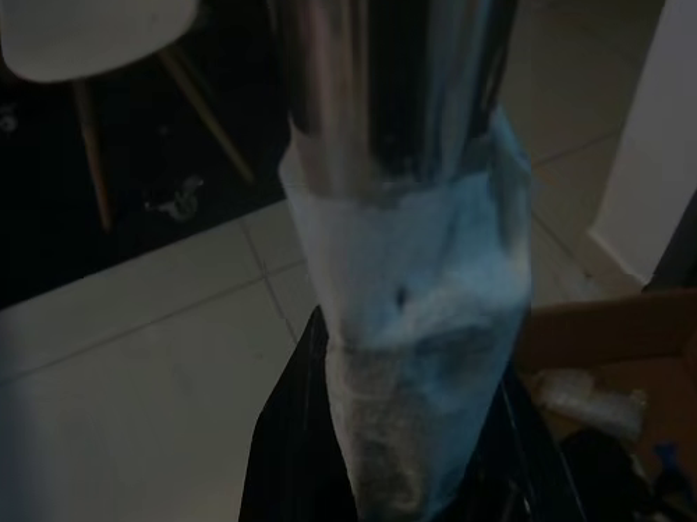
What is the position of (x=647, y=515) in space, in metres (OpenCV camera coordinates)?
(0.442, 0.377, 0.834)

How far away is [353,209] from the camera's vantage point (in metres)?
0.068

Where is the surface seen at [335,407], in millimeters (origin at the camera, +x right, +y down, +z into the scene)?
(-1, 16, 61)

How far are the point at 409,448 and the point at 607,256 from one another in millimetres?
1092

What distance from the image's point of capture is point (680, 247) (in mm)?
904

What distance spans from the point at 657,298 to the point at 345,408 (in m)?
0.967

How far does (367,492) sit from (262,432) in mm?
14

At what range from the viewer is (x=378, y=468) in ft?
0.209

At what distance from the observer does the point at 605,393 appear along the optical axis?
94.2cm

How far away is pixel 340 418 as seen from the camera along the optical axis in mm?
61

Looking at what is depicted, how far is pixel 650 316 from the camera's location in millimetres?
914

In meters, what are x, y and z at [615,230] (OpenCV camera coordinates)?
(0.477, -0.055, 1.005)

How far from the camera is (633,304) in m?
0.898

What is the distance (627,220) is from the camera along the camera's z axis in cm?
96.3

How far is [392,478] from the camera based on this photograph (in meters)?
0.065

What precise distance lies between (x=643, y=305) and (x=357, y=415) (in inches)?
37.90
